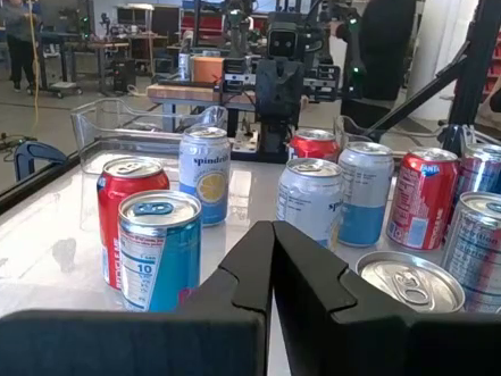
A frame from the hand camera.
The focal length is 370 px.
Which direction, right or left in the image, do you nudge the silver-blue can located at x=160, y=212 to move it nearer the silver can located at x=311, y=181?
Right.
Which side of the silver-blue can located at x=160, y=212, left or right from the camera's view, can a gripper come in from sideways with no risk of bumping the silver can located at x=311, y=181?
Left.
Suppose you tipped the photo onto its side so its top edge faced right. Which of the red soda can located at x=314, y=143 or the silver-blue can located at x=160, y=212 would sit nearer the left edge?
The silver-blue can.
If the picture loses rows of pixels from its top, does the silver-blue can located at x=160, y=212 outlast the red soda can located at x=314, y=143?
Yes.
